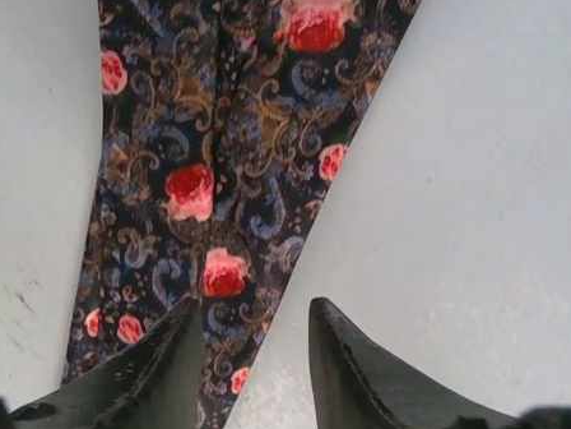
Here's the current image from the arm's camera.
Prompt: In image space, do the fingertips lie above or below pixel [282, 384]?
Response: above

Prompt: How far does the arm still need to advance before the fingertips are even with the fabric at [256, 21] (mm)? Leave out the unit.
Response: 59

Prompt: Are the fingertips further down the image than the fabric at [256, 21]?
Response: yes

